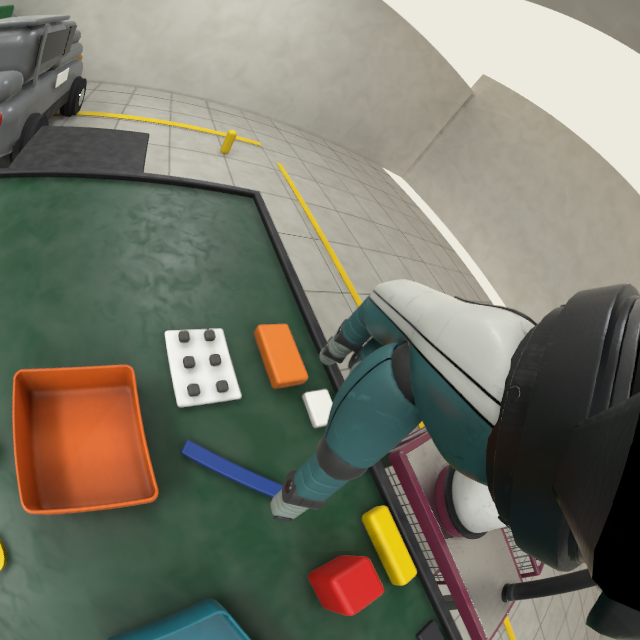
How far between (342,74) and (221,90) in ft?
6.942

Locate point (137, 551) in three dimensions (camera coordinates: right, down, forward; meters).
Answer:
(-0.170, 0.216, 0.177)

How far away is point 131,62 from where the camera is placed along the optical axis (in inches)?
95.84

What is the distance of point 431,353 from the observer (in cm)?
7.3

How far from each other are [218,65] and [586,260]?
6.855m

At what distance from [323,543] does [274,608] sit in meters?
0.100

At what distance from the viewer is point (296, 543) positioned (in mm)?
261

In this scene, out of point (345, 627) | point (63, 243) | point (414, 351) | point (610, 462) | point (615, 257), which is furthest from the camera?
point (615, 257)

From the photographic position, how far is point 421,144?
5.917m

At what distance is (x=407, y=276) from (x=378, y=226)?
0.852 meters

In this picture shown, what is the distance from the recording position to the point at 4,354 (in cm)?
19.1

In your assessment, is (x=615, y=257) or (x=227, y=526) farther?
(x=615, y=257)

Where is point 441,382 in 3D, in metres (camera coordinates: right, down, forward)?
(0.029, 0.015, 0.065)

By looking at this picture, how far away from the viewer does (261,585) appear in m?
0.212

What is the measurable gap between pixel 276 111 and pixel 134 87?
2466 millimetres

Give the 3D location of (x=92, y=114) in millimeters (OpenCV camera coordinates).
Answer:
(-2404, -2172, 1904)

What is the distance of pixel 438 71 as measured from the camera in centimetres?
419.4

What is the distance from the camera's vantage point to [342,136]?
5.153m

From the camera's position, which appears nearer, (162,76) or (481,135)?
(162,76)

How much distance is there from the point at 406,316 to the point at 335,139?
6.244 m

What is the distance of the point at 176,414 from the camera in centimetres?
28.6

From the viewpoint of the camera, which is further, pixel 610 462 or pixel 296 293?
pixel 296 293

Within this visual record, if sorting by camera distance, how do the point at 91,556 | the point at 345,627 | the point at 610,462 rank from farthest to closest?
the point at 345,627
the point at 91,556
the point at 610,462
